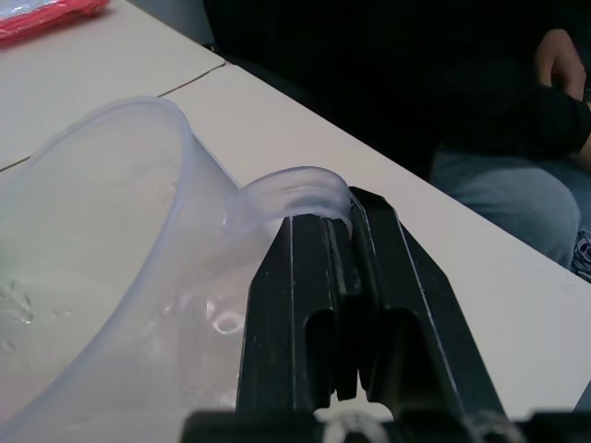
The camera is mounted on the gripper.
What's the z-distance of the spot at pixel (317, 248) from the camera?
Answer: ~2.7 in
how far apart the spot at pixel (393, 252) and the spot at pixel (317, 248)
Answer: ~0.6 in
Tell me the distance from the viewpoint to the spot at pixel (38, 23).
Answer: ~17.3 in
